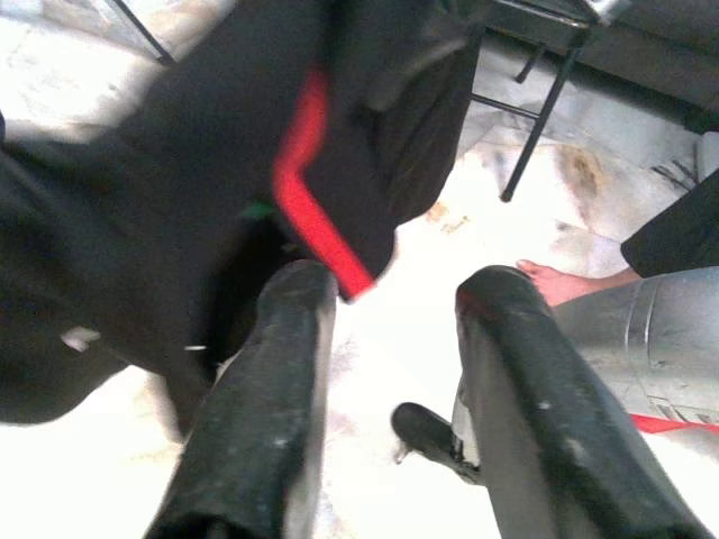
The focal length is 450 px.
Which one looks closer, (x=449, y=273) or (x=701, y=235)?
(x=701, y=235)

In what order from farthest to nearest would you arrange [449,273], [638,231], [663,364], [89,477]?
[449,273]
[638,231]
[89,477]
[663,364]

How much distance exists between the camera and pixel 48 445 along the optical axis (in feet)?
2.104

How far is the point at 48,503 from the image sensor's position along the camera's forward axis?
2.003 feet

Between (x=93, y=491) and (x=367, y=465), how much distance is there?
0.394 metres

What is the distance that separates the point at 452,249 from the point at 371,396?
1.125 ft

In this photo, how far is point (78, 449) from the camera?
0.645 metres

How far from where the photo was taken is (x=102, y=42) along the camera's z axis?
1.013m

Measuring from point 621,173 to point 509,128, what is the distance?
302mm

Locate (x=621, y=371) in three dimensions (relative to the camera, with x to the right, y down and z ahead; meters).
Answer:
(0.173, 0.067, 0.295)

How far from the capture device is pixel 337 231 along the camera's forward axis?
0.624 feet

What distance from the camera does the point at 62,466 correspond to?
0.632 metres

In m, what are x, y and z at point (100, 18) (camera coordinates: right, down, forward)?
(-0.610, -0.593, 1.048)

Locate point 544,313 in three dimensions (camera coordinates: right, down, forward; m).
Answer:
(0.033, 0.008, 0.080)

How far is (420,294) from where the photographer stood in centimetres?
85.3

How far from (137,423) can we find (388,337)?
0.422 m

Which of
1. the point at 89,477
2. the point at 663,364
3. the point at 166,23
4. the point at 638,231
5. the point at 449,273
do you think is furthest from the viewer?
the point at 166,23

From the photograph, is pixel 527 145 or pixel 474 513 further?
pixel 527 145

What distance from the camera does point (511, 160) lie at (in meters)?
1.050

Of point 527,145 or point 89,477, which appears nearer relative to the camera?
point 89,477

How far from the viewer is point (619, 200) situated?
106.0cm

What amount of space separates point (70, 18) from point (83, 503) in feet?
3.404

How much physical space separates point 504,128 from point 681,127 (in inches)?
21.50
